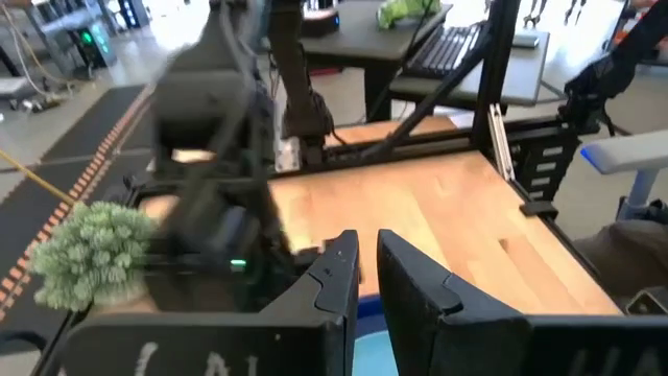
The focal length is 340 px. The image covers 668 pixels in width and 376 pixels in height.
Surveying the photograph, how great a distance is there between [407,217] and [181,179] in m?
0.436

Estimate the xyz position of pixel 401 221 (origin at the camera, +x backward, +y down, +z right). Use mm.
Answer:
(-586, 53, 112)

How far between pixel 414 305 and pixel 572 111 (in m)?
0.863

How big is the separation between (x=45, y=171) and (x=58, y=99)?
1.412 metres

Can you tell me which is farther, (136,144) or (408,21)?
(136,144)

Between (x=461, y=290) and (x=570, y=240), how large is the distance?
0.574m

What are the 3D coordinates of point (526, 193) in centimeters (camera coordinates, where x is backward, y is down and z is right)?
(-61.4, 0.4, 34.8)

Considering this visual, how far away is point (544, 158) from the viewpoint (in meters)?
0.756

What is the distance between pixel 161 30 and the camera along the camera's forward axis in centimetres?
505.7

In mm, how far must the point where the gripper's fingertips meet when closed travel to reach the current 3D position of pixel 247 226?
125

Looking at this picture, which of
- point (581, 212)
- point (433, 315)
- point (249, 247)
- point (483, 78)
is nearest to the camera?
point (433, 315)

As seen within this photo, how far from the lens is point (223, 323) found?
0.114ft

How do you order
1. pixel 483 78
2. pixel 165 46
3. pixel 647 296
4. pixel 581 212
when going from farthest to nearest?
pixel 165 46
pixel 581 212
pixel 483 78
pixel 647 296

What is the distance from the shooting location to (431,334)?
2.37 inches

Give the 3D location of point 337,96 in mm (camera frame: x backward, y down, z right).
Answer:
(-2954, -827, 10)

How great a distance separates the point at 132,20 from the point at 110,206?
5566mm

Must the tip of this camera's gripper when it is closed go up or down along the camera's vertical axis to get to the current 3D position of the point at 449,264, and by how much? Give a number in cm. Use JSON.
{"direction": "down", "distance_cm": 9.2}

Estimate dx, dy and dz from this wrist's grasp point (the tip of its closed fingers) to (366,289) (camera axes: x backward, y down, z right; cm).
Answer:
(-37.3, 12.2, 3.3)

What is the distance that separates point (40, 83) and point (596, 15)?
244.51 inches

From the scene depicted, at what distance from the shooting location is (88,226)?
0.430 metres

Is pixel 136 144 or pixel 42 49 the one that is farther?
pixel 42 49

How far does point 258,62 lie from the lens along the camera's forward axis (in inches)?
9.39

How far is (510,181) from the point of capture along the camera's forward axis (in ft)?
2.128

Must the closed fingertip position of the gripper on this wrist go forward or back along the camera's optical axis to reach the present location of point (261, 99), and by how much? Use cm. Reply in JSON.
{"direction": "forward", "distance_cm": 11.8}

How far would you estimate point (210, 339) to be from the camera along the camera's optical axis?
3.5cm

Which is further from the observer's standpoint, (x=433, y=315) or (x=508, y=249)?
(x=508, y=249)

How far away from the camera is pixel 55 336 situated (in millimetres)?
444
